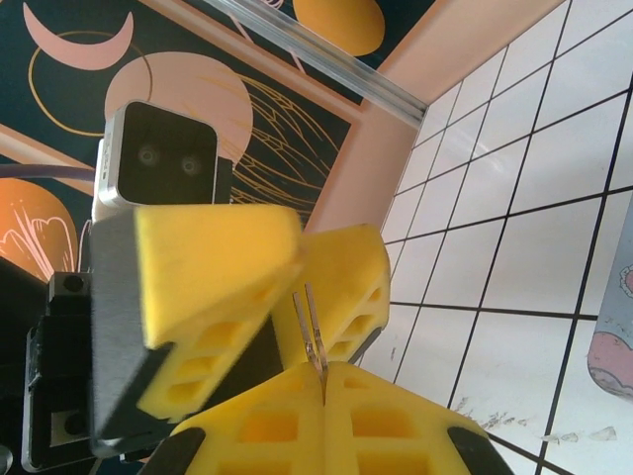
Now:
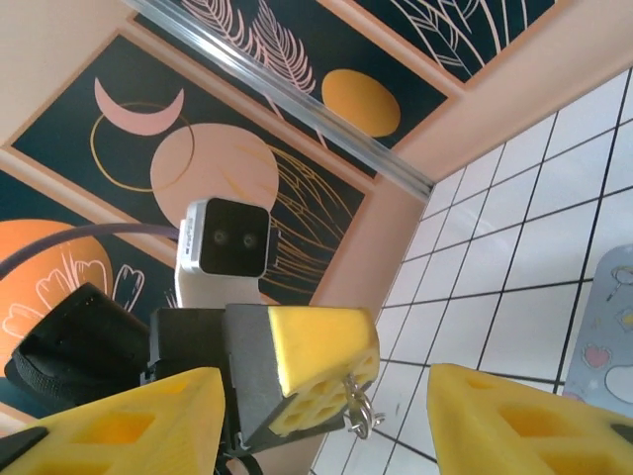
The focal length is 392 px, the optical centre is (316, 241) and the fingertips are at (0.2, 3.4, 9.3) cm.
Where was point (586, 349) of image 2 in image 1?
[626, 275]
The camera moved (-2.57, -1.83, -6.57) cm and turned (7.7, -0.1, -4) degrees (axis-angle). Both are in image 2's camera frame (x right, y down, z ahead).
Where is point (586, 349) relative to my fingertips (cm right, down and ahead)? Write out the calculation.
Match in image 1: (626, 275)
Lens distortion: small
With the camera's turn undone = (626, 275) rotated by (-7.7, 0.1, 4) degrees = (630, 351)
Disparity in x = 630 - 586 = 44 px
Pixels from centre = 630 - 316 = 314 px
Depth = (focal length · move right - pixels from centre · move ahead) / disparity = (392 · (-2.57) - 314 · (-6.57)) / 44 = (-1007.44 - (-2062.98)) / 44 = 1055.54 / 44 = 24.0 cm
Right of the camera ≈ 16.8 cm
Down from the camera ≈ 6.7 cm
Offset = (right, down, depth) - fingertips = (16.8, 6.7, 24.0) - (0.2, 3.4, 9.3) = (16.6, 3.3, 14.7) cm
Between the fingers? no
